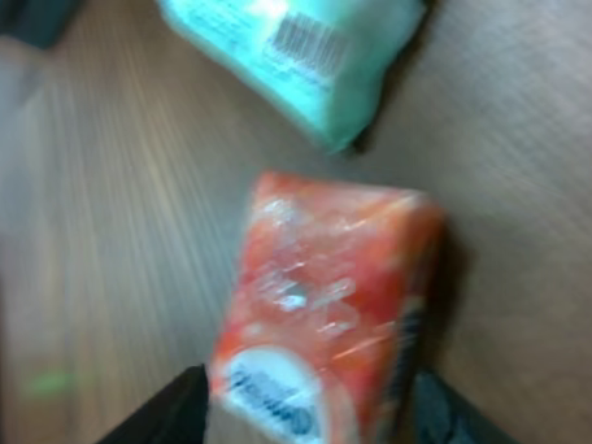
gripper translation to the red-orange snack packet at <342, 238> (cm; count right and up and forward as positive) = +0.8, +2.2, +3.1
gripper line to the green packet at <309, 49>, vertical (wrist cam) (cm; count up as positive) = +6.8
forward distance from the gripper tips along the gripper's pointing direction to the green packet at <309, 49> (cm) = 7.5
